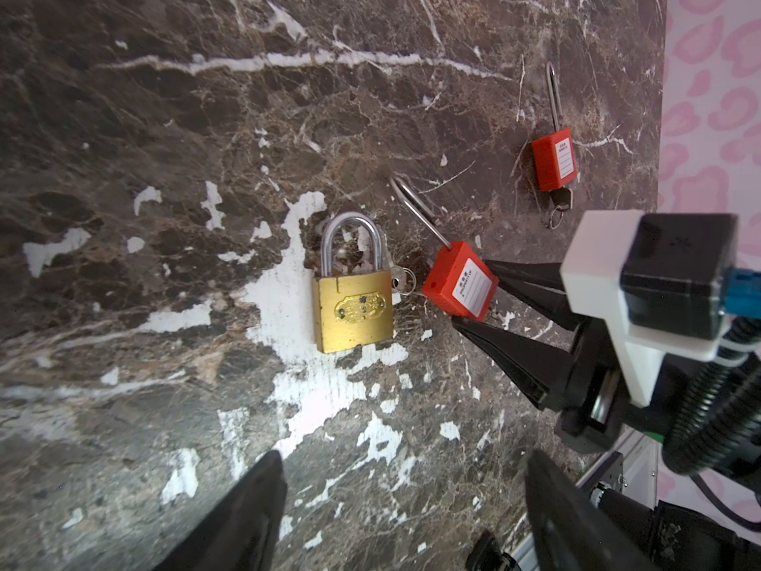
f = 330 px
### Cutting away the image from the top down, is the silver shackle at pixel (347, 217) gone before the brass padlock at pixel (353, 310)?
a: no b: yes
b

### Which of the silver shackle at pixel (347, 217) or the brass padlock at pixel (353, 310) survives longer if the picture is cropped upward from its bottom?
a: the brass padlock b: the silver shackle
b

